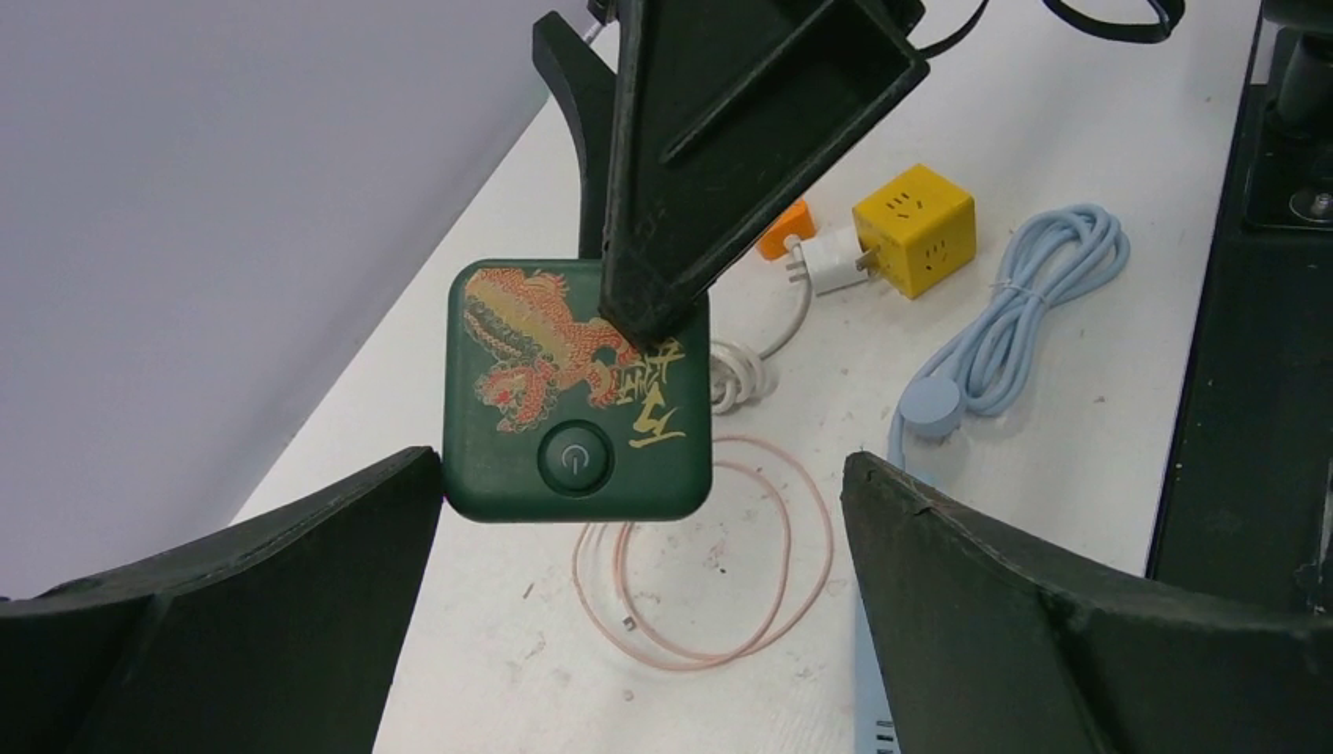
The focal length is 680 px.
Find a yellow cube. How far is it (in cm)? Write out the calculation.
Pixel: (918, 215)
Opposite edges: (868, 263), (968, 195)
Size in the image = √((968 - 868)² + (263 - 195)²) = 121 px
Physical size ≈ 8.0 cm
Distance from the camera = focal length · physical size / size in the image = 680 · 8.0 / 121 = 45.0 cm
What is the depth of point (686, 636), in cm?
42.3
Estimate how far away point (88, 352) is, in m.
0.560
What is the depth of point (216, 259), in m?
0.622
